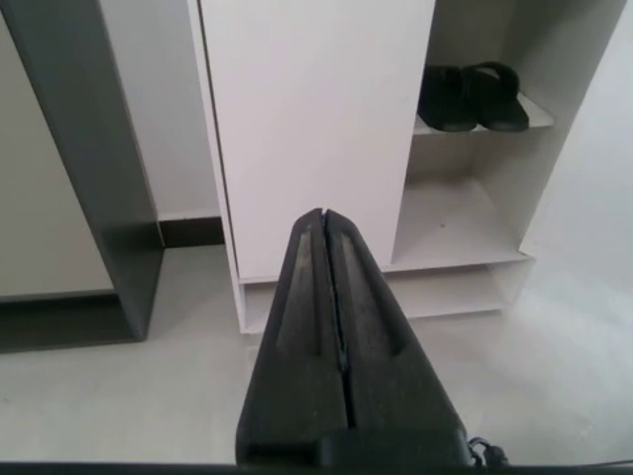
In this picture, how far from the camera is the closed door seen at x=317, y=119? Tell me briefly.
The closed door seen at x=317, y=119 sits about 21.0 inches away.
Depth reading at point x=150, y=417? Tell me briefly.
Looks like 25.5 inches.
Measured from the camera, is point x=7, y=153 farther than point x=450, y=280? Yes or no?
no
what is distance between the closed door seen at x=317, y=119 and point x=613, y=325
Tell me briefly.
About 27.5 inches.
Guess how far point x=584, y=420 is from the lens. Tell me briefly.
27.2 inches from the camera.
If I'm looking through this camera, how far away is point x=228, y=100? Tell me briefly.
Depth: 19.9 inches.
